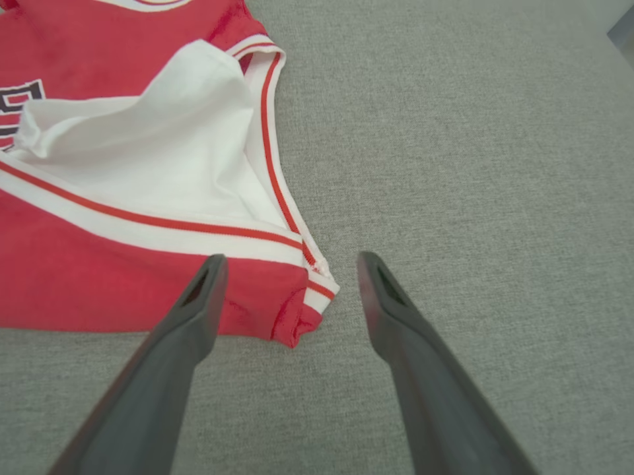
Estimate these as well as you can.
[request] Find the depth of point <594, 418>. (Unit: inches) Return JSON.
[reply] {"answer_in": 6.4}
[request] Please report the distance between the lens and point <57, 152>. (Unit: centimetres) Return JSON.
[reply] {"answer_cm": 13.3}
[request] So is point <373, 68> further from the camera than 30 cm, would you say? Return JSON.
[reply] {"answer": false}
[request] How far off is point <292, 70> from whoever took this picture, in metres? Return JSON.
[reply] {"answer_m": 0.210}
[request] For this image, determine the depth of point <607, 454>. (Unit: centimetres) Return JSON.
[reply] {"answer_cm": 15.7}
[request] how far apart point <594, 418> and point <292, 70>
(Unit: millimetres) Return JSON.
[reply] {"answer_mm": 246}
